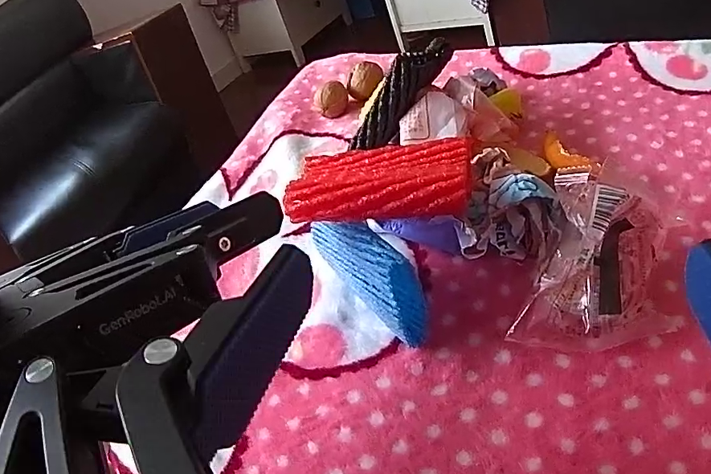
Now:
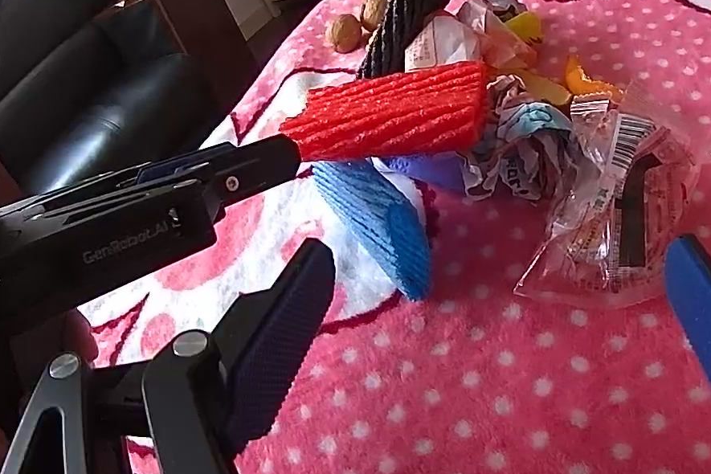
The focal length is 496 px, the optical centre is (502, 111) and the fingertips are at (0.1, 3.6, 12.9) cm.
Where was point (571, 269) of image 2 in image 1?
[557, 318]
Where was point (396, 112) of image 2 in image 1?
[395, 179]
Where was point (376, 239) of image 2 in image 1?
[378, 294]
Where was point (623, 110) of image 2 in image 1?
[600, 181]
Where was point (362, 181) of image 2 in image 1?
[363, 243]
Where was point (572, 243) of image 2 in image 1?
[557, 295]
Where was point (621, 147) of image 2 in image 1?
[599, 213]
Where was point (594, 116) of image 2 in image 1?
[576, 187]
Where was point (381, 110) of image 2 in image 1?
[379, 178]
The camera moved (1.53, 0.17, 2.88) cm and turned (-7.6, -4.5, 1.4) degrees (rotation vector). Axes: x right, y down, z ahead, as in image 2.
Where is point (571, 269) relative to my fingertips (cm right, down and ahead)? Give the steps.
Match in image 1: (557, 318)
Lens distortion: significant, but it mostly cancels in the depth
Without the rotation = (557, 318) rotated by (7.6, 4.5, -1.4) degrees = (598, 245)
Parallax in x = 598 - 571 = 27 px
Pixels from centre = 598 - 502 = 96 px
Depth = (focal length · move right - pixels from centre · move ahead) / parallax = (496 · 1.53 - 96 · 2.88) / 27 = (758.88 - 276.48) / 27 = 482.4 / 27 = 17.9 cm
Right of the camera ≈ 2.6 cm
Down from the camera ≈ 6.0 cm
Offset = (right, down, depth) - fingertips = (2.6, 6.0, 17.9) - (0.1, 3.6, 12.9) = (2.5, 2.4, 5.0) cm
Is that point where the fingertips would close? no
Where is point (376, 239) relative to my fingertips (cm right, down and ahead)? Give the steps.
Match in image 1: (378, 294)
Lens distortion: significant, but it mostly cancels in the depth
Without the rotation = (378, 294) rotated by (7.6, 4.5, -1.4) degrees = (426, 222)
Parallax in x = 426 - 376 = 50 px
Pixels from centre = 426 - 502 = -76 px
Depth = (focal length · move right - pixels from centre · move ahead) / parallax = (496 · 1.53 - (-76) · 2.88) / 50 = (758.88 - (-218.88)) / 50 = 977.76 / 50 = 19.6 cm
Right of the camera ≈ -5.2 cm
Down from the camera ≈ 5.3 cm
Offset = (right, down, depth) - fingertips = (-5.2, 5.3, 19.6) - (0.1, 3.6, 12.9) = (-5.3, 1.7, 6.7) cm
Is that point where the fingertips would close? no
